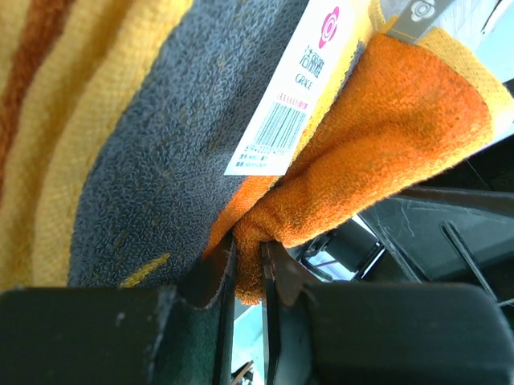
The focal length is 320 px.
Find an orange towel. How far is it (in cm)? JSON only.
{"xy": [416, 108], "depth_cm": 10.9}
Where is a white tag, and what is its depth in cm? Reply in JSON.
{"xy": [265, 151], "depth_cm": 10.7}
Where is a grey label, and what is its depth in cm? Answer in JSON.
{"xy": [413, 23], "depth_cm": 10.9}
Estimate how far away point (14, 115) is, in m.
0.05
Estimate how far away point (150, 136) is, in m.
0.07
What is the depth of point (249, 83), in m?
0.08
